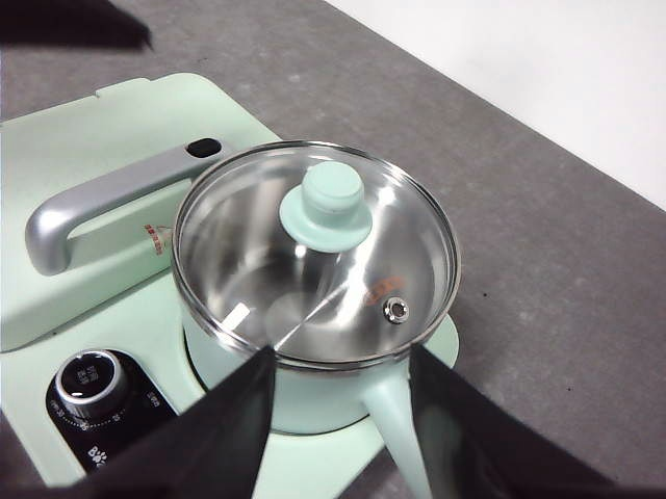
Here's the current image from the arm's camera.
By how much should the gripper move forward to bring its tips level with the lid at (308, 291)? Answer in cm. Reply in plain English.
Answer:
The approach depth from the fingertips to the lid at (308, 291) is about 18.0 centimeters.
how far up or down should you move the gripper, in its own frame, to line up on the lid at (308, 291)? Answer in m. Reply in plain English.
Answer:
The gripper's vertical error to the lid at (308, 291), expressed in its own frame, is 0.070 meters down.
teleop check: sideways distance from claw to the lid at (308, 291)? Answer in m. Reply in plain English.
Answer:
The left/right gap between the gripper fingers and the lid at (308, 291) measures 0.023 meters to the left.
